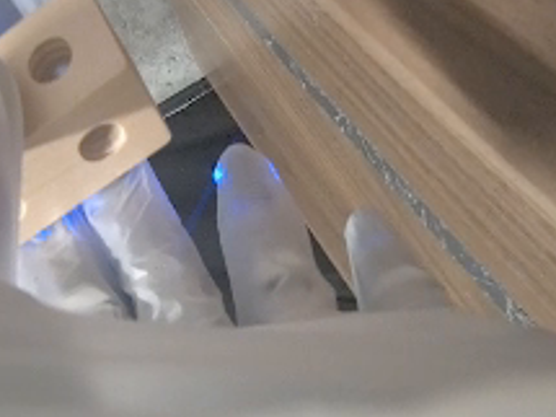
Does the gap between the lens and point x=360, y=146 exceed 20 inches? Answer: Nope
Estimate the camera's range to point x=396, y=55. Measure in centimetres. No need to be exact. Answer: About 27 centimetres
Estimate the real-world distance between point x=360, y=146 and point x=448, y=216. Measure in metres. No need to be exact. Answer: About 0.09 metres
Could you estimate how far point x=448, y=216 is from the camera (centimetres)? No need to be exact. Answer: About 30 centimetres
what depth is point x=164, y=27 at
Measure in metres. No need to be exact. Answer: About 0.86 metres
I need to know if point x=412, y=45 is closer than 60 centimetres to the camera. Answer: Yep
